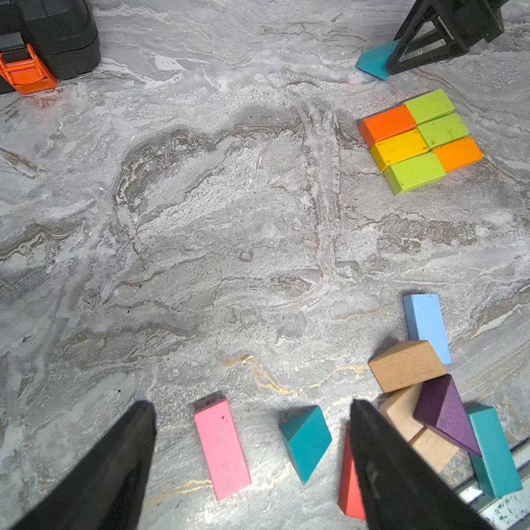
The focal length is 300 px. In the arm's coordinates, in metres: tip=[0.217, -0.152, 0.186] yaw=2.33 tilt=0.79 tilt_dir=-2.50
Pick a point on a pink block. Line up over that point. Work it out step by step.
Pink block: at (214, 420)
Spot straight below the gripper: (229, 377)
Error right in the image ≈ -0.011 m
Error up in the image ≈ -0.029 m
Image right, in the arm's axes = (cos(yaw), sin(yaw)) = (cos(2.33), sin(2.33)) = (-0.688, 0.725)
Image up, in the arm's axes = (-sin(yaw), cos(yaw)) = (-0.725, -0.688)
Move = error right · image right + error up · image up = -0.011 · (-0.688, 0.725) + (-0.029) · (-0.725, -0.688) = (0.029, 0.012) m
New position = tip + move = (0.217, -0.152) + (0.029, 0.012) = (0.246, -0.140) m
Length of the move = √(0.029² + 0.012²) = 0.031 m
Lined up before the move (within 0.02 m)? 0.031 ≥ 0.02, so no
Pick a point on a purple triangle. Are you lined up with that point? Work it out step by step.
Purple triangle: at (441, 413)
Spot straight below the gripper: (229, 377)
Error right in the image ≈ 0.165 m
Error up in the image ≈ -0.023 m
Image right, in the arm's axes = (cos(yaw), sin(yaw)) = (cos(2.33), sin(2.33)) = (-0.688, 0.725)
Image up, in the arm's axes = (-sin(yaw), cos(yaw)) = (-0.725, -0.688)
Move = error right · image right + error up · image up = 0.165 · (-0.688, 0.725) + (-0.023) · (-0.725, -0.688) = (-0.097, 0.135) m
New position = tip + move = (0.217, -0.152) + (-0.097, 0.135) = (0.120, -0.017) m
Length of the move = √((-0.097)² + 0.135²) = 0.166 m
Lined up (within 0.02 m)? 0.166 ≥ 0.02, so no
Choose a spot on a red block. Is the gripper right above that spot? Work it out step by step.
Red block: at (350, 505)
Spot straight below the gripper: (229, 377)
Error right in the image ≈ 0.099 m
Error up in the image ≈ -0.089 m
Image right, in the arm's axes = (cos(yaw), sin(yaw)) = (cos(2.33), sin(2.33)) = (-0.688, 0.725)
Image up, in the arm's axes = (-sin(yaw), cos(yaw)) = (-0.725, -0.688)
Move = error right · image right + error up · image up = 0.099 · (-0.688, 0.725) + (-0.089) · (-0.725, -0.688) = (-0.004, 0.133) m
New position = tip + move = (0.217, -0.152) + (-0.004, 0.133) = (0.213, -0.019) m
Length of the move = √((-0.004)² + 0.133²) = 0.133 m
Lined up (within 0.02 m)? 0.133 ≥ 0.02, so no
